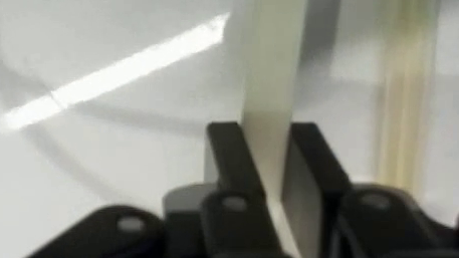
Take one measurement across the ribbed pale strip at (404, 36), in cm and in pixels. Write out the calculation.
Actual span ≈ 1.2 cm
Opposite edges: (381, 35), (435, 38)
Span in the image = √((435 − 381)² + (38 − 35)²) = 54 px
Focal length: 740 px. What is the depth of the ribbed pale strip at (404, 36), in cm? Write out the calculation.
Distance = focal length × actual span / span in the image = 740 × 1.2 / 54 = 16.4 cm
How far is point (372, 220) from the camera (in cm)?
12.2
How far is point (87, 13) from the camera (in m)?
0.186
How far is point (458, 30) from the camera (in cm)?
16.8
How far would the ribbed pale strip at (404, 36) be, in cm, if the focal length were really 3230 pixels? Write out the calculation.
Distance = focal length × actual span / span in the image = 3230 × 1.2 / 54 = 71.8 cm
